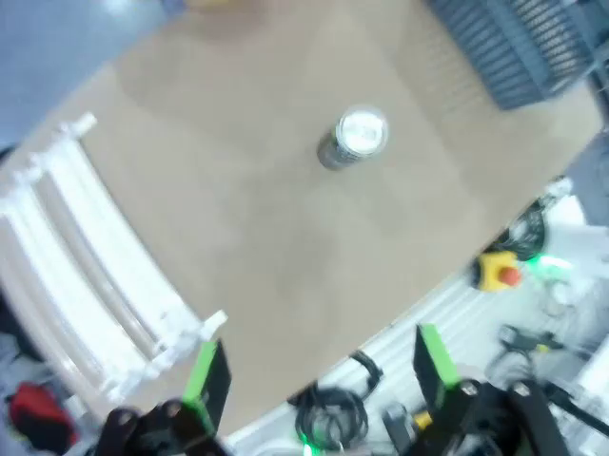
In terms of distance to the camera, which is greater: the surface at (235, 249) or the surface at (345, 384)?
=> That's the surface at (345, 384).
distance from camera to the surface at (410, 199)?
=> I'd estimate 0.506 m.
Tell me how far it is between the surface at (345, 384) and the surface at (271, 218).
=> Just about 0.398 m.
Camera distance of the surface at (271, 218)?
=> Close to 0.478 m.
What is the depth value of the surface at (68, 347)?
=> Depth: 0.442 m.
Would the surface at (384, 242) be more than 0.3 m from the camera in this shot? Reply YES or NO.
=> YES.
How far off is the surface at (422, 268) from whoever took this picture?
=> That's 0.519 m.
